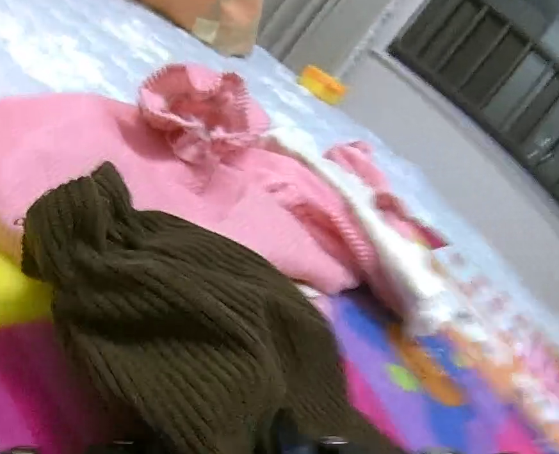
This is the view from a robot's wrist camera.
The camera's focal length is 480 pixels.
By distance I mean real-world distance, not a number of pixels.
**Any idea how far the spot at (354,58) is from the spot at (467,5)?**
0.66 m

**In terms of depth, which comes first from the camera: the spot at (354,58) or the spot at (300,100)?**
the spot at (300,100)

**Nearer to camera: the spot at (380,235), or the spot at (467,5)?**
the spot at (380,235)

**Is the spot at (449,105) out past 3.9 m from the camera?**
no

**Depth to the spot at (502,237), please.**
2.04 m

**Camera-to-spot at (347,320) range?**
0.31 m

